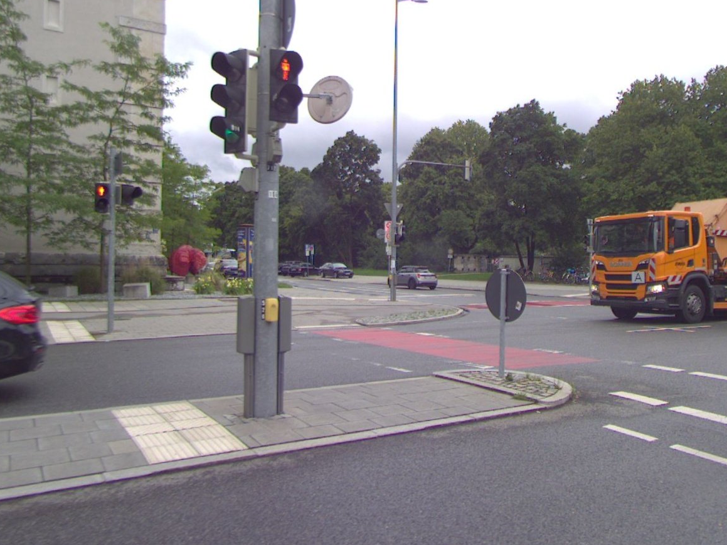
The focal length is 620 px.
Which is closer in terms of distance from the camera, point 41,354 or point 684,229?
point 41,354

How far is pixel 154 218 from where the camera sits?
2116 cm

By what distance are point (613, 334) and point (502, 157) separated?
3647 centimetres

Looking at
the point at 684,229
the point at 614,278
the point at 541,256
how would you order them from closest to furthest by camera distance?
the point at 684,229, the point at 614,278, the point at 541,256

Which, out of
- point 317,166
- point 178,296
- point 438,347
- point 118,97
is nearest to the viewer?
point 438,347

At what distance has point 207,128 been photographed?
17.5 ft

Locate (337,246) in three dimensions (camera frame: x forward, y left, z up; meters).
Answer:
(79.06, 3.25, 3.24)

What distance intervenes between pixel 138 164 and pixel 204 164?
615 inches

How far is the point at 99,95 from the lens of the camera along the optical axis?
24301 mm

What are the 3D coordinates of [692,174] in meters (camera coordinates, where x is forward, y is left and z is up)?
(38.77, -21.20, 6.10)

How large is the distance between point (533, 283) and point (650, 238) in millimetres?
20444

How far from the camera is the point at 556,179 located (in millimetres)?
45806

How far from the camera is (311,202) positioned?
3144 inches

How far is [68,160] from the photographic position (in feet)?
78.4

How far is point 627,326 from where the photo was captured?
13.8 metres

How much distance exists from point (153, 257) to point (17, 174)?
5.57 meters

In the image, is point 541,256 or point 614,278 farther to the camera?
point 541,256

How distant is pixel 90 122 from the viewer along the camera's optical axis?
952 inches

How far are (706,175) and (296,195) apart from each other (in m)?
49.4

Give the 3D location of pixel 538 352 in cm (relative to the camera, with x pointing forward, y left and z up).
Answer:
(952, -271, -118)

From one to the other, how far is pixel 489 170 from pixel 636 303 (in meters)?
32.6

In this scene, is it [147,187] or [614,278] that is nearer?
[614,278]

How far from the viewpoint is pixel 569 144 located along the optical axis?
4977 cm
